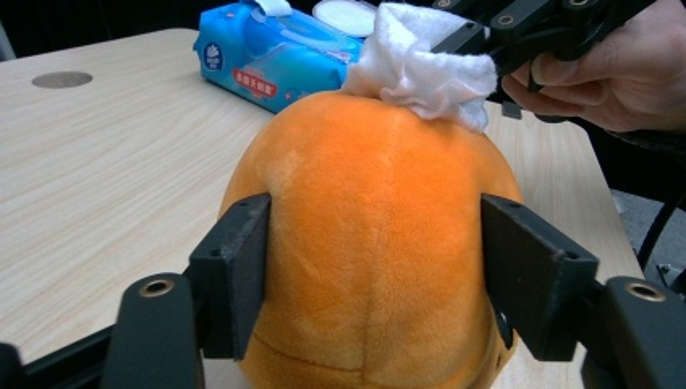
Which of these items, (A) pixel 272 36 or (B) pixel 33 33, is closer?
(A) pixel 272 36

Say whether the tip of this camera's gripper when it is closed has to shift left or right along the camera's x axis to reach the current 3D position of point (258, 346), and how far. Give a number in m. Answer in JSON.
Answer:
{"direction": "left", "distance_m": 0.030}

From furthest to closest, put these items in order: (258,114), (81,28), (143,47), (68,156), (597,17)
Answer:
(81,28) > (143,47) > (258,114) > (68,156) > (597,17)

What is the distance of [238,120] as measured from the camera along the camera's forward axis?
1.051 feet

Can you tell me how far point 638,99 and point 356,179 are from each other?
17.3cm

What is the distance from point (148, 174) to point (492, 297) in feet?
0.773

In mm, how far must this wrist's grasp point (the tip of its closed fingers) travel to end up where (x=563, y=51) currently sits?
92

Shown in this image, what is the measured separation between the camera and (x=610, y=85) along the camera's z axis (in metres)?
0.171

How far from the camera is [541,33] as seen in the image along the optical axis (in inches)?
4.73

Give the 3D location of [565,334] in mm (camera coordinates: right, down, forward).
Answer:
(44, 28, 69)

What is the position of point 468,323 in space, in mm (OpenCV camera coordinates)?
(29, 29, 80)

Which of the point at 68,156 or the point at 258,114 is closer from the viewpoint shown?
the point at 68,156

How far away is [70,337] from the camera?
147mm

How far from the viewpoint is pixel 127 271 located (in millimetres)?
177

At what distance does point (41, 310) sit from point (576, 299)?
0.203 metres

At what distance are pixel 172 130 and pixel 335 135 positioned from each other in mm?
254

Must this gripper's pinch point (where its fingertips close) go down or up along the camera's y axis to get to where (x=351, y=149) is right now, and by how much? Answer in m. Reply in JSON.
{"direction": "up", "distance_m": 0.018}

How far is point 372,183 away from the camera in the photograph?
0.079 meters

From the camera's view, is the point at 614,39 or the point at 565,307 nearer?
the point at 565,307

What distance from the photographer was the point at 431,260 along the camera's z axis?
0.255ft

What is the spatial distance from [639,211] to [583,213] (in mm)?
1539

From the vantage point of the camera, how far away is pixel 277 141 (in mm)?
93

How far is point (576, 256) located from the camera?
6.6 centimetres

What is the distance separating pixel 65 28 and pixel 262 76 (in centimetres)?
153.4

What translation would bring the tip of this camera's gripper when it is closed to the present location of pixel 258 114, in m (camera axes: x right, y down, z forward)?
(-0.090, -0.084, 0.221)

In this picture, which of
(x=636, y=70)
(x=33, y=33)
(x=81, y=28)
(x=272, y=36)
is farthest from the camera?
(x=33, y=33)

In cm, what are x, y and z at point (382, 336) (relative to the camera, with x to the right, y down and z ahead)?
(0.8, 3.0, 7.5)
